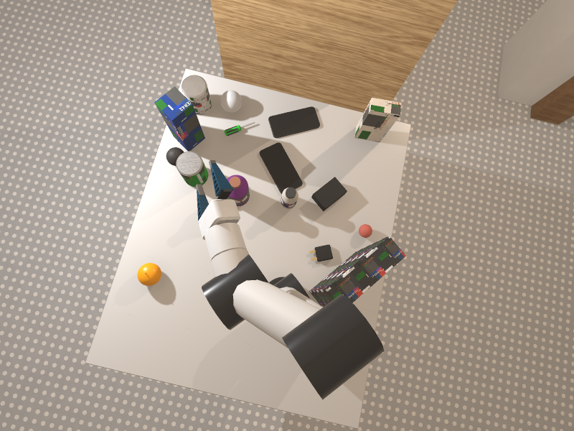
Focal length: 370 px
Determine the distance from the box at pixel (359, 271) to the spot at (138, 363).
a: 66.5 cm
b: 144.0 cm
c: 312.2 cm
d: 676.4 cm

a

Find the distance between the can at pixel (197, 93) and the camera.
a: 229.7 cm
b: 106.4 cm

b

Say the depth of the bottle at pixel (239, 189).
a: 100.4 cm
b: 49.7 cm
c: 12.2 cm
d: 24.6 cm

a

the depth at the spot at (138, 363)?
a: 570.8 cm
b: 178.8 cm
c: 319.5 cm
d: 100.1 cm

d

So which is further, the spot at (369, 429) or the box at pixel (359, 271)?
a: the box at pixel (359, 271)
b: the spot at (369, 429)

b

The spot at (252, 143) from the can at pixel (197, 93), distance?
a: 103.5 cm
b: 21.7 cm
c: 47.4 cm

b

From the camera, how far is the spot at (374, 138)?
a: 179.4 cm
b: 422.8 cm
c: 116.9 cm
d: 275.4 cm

c

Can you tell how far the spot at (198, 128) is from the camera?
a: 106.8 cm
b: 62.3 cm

a

